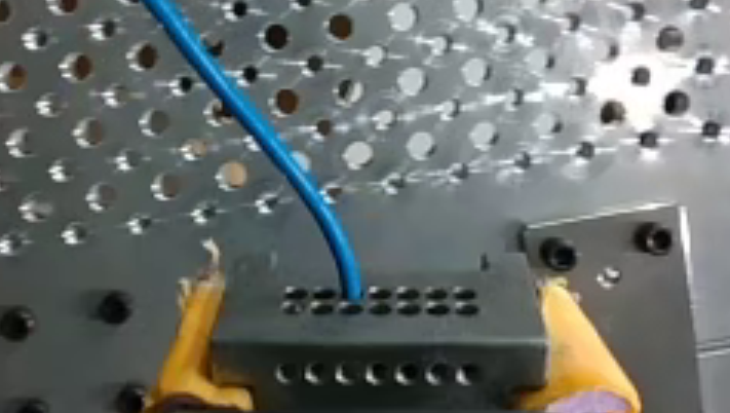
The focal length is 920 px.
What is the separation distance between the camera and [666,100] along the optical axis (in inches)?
11.58

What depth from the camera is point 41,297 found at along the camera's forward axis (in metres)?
0.290

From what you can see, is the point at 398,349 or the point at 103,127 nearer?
the point at 398,349

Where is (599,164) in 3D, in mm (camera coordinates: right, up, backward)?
(74, 13, -292)

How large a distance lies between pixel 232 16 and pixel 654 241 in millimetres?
148

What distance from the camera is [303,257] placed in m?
0.292

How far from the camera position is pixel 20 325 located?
0.948ft

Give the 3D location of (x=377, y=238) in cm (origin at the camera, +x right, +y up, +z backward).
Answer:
(0.4, -1.0, -29.2)

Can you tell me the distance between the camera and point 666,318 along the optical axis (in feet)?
0.966

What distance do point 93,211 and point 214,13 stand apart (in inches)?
2.80

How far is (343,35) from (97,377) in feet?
0.435

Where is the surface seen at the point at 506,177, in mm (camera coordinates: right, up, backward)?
(45, 9, -291)

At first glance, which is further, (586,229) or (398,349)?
(586,229)

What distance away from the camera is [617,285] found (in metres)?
0.292

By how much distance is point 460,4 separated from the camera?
284 mm

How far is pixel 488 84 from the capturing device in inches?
11.27

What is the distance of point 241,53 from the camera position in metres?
0.281

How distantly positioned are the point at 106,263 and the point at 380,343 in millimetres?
197

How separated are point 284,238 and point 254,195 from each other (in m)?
0.017

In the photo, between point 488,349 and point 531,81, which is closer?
point 488,349

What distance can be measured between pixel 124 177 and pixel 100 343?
0.053m
